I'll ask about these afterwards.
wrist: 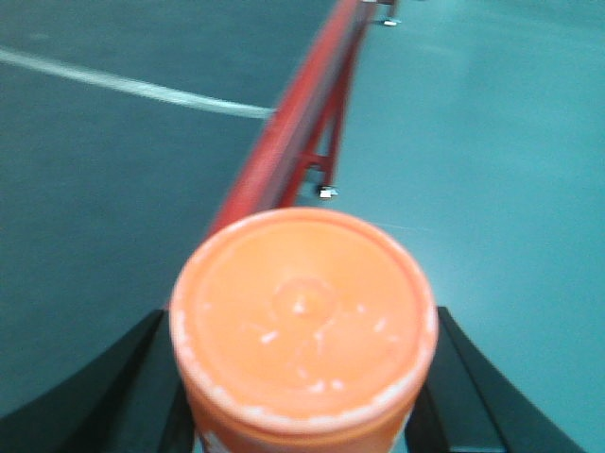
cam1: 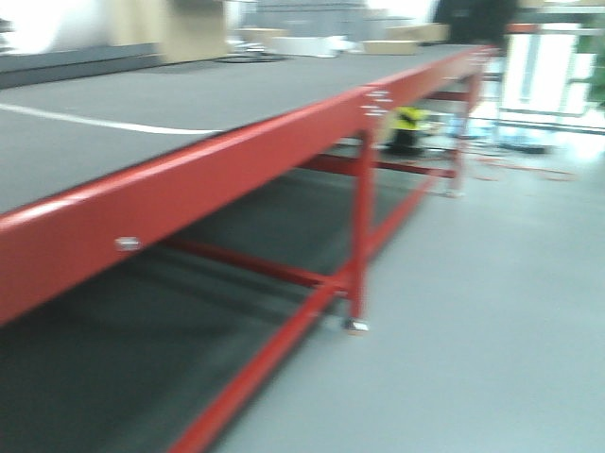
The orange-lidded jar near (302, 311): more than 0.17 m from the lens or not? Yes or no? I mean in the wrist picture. no
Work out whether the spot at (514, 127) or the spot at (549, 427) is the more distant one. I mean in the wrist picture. spot at (514, 127)
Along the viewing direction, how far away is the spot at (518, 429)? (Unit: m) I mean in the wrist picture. 0.074
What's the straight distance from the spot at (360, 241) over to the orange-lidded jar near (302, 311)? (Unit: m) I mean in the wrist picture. 0.020
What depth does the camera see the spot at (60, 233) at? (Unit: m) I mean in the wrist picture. 0.478
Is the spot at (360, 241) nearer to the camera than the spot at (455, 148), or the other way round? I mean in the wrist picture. spot at (360, 241)
